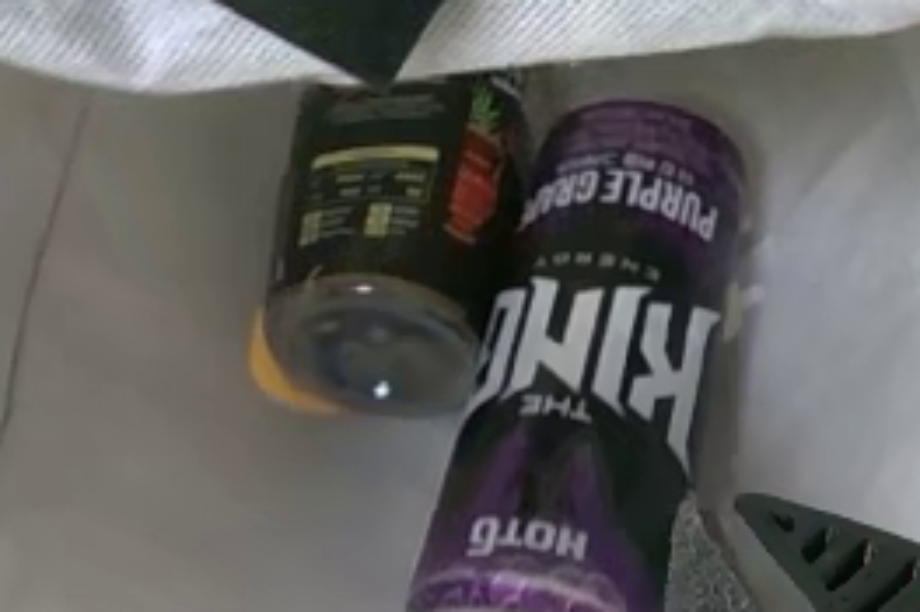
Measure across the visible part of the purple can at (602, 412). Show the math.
Actual size ≈ 4.9 cm
Opposite edges: (477, 389), (693, 430)
Size in the image = √((693 − 477)² + (430 − 389)²) = 220 px
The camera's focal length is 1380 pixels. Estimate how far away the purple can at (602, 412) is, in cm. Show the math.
Distance = focal length × actual size ÷ size in the image = 1380 × 4.9 ÷ 220 = 30.7 cm
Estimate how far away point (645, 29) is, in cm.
19.0
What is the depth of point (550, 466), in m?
0.295
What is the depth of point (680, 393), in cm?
30.9
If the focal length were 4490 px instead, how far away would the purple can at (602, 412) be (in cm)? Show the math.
Distance = focal length × actual size ÷ size in the image = 4490 × 4.9 ÷ 220 = 100.0 cm
